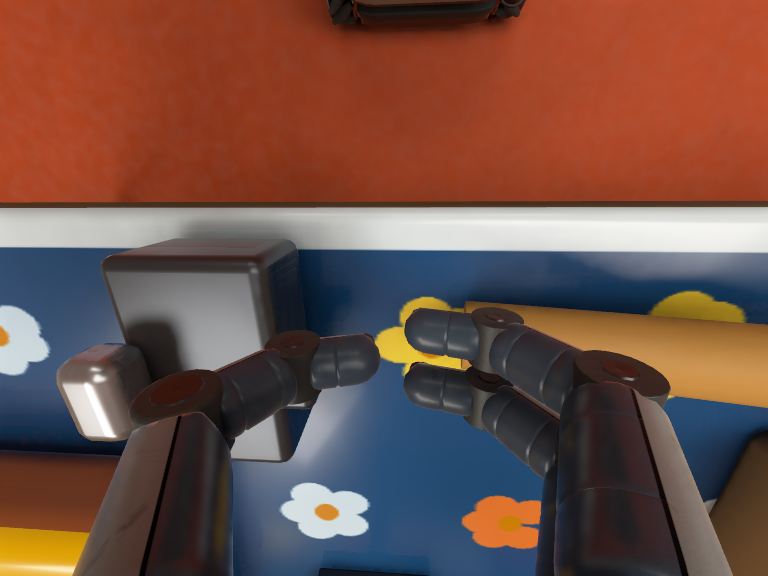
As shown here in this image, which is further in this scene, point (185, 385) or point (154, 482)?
point (185, 385)

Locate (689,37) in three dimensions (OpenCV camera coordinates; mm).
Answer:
(783, -642, 769)

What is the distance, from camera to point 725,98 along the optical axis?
808 mm

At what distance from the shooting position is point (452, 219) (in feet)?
0.634

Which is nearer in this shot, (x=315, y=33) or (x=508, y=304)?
(x=508, y=304)

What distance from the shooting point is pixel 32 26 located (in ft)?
2.782

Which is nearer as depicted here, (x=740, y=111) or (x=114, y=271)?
(x=114, y=271)

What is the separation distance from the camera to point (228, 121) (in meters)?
0.901

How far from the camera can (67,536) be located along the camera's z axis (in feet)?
0.684

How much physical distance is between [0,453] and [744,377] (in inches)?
21.44

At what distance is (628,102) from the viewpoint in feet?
2.704

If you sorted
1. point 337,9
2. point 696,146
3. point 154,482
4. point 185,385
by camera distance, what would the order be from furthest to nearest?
point 696,146 > point 337,9 > point 185,385 > point 154,482

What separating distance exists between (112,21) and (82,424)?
3.995 feet

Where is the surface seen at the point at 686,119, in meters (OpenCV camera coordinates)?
(0.837, -0.466, 0.830)

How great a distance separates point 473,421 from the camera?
0.337 feet

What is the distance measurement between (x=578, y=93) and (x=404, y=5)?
1.712 ft

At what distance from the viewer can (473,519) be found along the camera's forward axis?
0.286m

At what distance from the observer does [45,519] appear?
216mm

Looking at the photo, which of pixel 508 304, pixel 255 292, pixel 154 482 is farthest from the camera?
pixel 508 304

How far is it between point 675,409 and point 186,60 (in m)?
1.248

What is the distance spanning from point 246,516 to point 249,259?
300mm

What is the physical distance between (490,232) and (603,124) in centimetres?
95.3

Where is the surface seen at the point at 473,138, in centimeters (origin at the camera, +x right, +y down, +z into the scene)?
(26.2, -43.7, 87.7)
